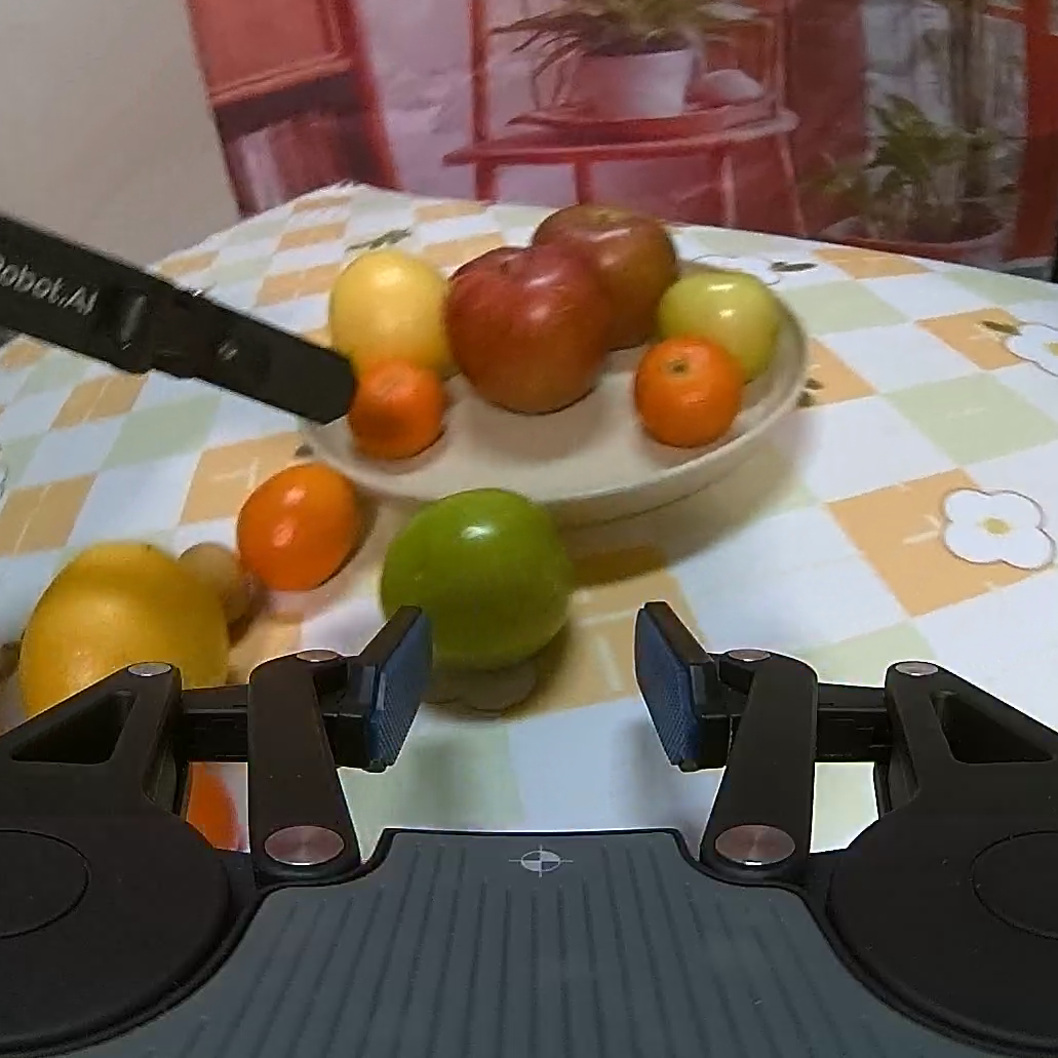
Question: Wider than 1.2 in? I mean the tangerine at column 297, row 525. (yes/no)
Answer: yes

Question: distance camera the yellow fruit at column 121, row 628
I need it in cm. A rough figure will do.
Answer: That's 15 cm.

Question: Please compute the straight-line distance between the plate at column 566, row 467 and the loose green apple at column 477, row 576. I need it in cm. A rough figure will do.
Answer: Estimated: 9 cm.

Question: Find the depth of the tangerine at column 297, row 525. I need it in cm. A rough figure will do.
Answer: The tangerine at column 297, row 525 sits about 22 cm away.

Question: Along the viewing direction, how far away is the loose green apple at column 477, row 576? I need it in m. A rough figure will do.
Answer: Around 0.17 m.

